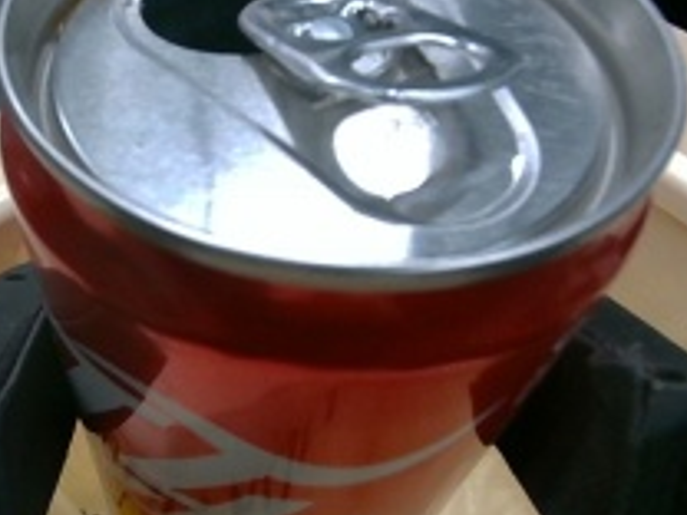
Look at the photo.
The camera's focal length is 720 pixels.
The estimated depth of the point at (619, 364) from the camera is 8.0 centimeters.
The z-distance from the camera to the point at (470, 203) is 6.7 centimeters.
The Euclidean distance from the point at (137, 358) to the point at (397, 170) measures 2.9 centimeters.
